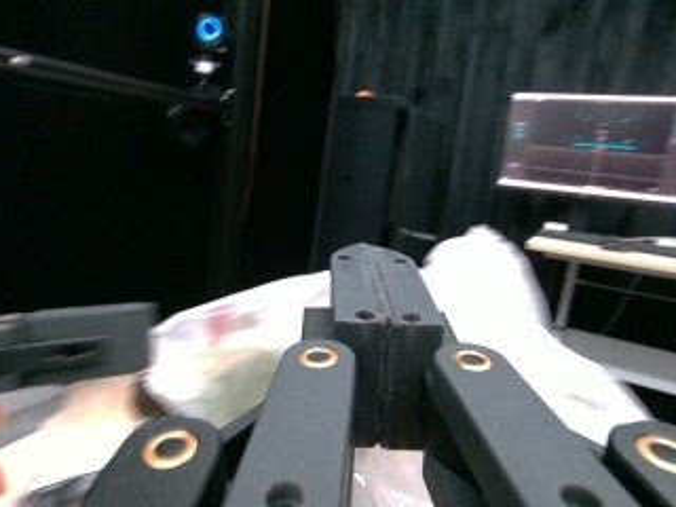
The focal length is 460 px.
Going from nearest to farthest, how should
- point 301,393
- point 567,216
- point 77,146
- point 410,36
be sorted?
point 301,393, point 77,146, point 567,216, point 410,36

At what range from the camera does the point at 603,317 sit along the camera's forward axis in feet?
5.959

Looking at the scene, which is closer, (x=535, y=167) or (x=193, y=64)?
(x=193, y=64)

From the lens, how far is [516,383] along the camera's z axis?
67 millimetres

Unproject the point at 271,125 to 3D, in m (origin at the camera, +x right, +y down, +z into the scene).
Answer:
(-0.215, -0.411, 1.472)

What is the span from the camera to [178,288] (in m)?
1.534

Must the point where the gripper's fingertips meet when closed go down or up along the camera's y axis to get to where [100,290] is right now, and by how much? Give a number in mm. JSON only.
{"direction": "down", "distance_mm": 101}

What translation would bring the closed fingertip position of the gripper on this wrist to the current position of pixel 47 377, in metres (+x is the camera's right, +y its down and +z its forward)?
(-0.106, 0.036, 0.041)

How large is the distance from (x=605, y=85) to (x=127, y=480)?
2.136 m

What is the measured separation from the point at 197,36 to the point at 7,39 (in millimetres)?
535

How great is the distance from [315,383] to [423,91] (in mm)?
2257

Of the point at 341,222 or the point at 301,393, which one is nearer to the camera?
the point at 301,393

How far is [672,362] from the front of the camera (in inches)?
63.72

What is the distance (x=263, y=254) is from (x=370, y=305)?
150.4 centimetres

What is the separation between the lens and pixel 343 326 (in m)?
0.081

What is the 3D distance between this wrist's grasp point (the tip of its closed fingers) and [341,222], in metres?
1.545

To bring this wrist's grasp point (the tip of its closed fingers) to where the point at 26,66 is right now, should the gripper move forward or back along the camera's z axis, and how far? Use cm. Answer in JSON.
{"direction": "forward", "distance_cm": 85.5}

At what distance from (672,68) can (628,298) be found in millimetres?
855

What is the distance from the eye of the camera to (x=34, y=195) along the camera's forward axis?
112.1cm

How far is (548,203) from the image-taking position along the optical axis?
191.1 cm

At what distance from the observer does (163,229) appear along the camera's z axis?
57.30 inches

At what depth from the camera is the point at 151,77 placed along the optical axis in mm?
1288

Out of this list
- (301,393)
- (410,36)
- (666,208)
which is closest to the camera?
(301,393)

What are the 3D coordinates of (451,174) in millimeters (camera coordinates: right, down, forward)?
(517, -364, 2119)

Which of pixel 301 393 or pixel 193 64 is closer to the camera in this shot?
pixel 301 393

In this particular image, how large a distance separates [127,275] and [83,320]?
1.336 meters

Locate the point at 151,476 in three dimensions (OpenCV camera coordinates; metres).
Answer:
(-0.021, 0.025, 0.051)
